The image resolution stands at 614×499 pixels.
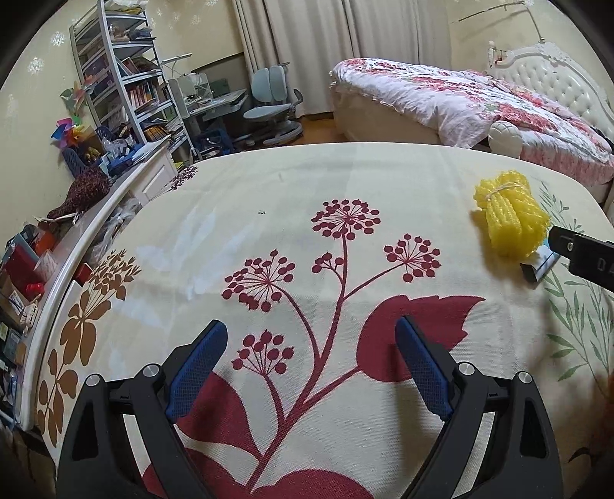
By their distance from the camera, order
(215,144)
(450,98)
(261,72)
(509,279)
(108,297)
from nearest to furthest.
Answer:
(509,279) → (108,297) → (450,98) → (215,144) → (261,72)

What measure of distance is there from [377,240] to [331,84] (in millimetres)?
2080

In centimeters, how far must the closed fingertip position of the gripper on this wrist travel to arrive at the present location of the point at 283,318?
1.9

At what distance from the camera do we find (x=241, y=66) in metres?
1.869

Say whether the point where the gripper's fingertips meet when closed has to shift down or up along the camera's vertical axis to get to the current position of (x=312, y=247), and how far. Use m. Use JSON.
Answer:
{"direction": "up", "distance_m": 0.043}

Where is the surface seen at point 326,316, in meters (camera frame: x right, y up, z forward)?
(0.011, -0.034, 0.137)

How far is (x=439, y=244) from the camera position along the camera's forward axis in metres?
0.156

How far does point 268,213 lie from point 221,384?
0.154 m

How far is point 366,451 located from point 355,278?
105 millimetres

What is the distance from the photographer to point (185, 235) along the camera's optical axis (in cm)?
22.2

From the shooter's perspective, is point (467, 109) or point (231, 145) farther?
point (231, 145)

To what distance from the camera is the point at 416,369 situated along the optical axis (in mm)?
86

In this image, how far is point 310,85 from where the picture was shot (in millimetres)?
2106

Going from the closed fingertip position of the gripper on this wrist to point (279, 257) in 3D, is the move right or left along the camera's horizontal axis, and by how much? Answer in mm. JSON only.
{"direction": "left", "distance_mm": 21}

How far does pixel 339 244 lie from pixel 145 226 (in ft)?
0.851

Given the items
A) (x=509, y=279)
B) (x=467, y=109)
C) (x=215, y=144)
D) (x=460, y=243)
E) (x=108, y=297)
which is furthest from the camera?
(x=215, y=144)

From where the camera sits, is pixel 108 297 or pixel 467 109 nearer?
pixel 108 297

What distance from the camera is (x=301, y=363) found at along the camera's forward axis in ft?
0.394

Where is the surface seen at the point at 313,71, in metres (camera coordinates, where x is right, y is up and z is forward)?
(0.059, 2.029, 1.975)

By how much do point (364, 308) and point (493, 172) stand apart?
0.246m

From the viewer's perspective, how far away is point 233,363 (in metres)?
0.125

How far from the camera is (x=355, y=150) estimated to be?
0.929 ft

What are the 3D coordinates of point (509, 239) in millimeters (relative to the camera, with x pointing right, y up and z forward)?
(137, 13, 117)

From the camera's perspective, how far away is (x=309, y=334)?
13.1 cm

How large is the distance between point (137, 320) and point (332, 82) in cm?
213.2

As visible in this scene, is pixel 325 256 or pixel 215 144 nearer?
pixel 325 256

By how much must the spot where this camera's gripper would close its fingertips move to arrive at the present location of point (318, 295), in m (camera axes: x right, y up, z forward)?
(0.007, 0.011, 0.017)
